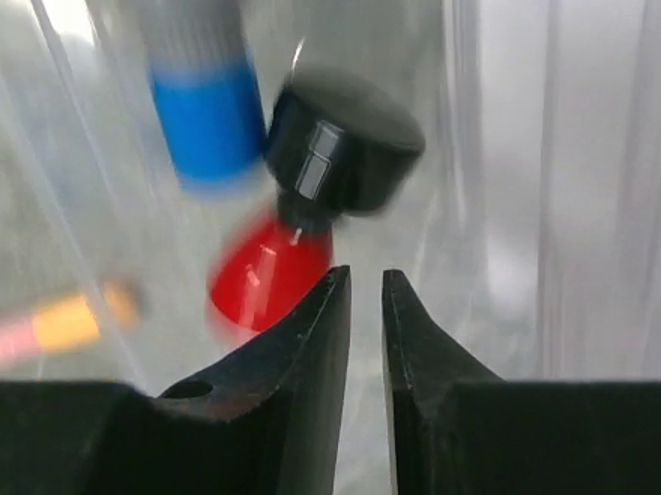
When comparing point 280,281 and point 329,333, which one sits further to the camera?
point 280,281

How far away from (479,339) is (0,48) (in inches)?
10.37

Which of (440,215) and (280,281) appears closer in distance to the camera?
(280,281)

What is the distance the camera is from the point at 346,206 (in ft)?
0.502

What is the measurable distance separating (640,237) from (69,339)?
28.8cm

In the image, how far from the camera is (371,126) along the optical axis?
5.98 inches

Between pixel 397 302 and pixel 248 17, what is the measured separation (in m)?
0.164

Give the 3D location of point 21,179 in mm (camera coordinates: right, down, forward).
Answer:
(-137, -31, 274)

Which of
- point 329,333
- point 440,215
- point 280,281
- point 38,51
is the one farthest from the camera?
point 440,215

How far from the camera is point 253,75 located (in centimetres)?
15.4

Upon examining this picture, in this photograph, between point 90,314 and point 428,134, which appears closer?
point 428,134

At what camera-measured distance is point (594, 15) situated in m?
0.229

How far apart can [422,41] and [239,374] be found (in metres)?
0.192

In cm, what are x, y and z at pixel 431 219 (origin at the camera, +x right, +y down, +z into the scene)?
(4.9, -1.4, 28.3)

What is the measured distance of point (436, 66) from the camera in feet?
0.797

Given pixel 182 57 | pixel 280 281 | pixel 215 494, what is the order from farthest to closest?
pixel 280 281 > pixel 182 57 > pixel 215 494

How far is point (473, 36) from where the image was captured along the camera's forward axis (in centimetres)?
23.6

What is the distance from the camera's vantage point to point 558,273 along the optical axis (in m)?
0.299

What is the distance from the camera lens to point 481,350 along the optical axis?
32.7cm

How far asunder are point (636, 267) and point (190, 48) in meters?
0.256

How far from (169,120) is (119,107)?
116 mm

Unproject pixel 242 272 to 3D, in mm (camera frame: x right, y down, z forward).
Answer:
(-25, 7, 172)

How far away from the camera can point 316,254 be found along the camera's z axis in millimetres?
168
